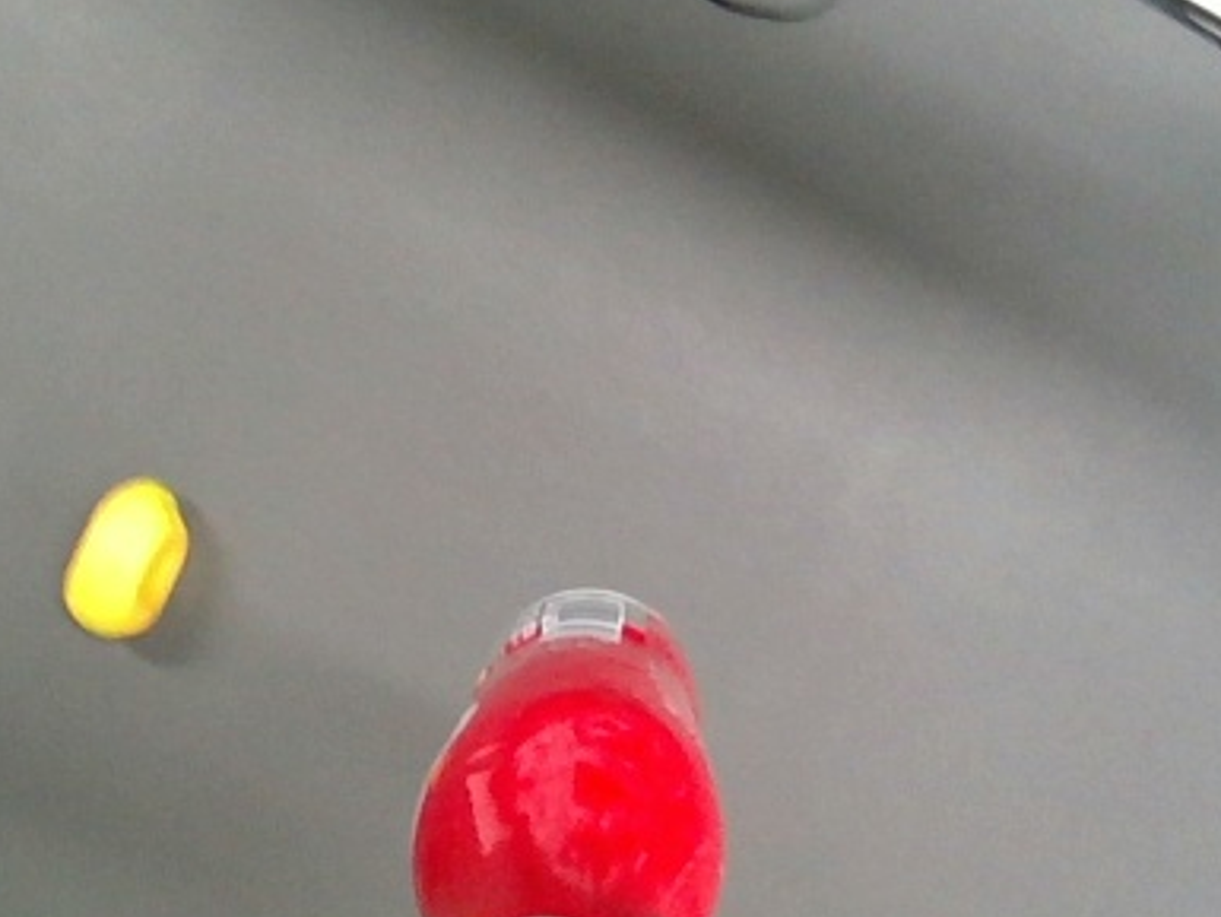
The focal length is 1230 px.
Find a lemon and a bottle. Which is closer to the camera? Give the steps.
Lemon: pixel (128, 556), depth ≈ 60.2 cm
Bottle: pixel (566, 804), depth ≈ 16.0 cm
Compare the depths: 16.0 < 60.2
Closer: bottle
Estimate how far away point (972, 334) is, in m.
0.663
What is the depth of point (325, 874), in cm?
66.7
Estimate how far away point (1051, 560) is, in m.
0.684
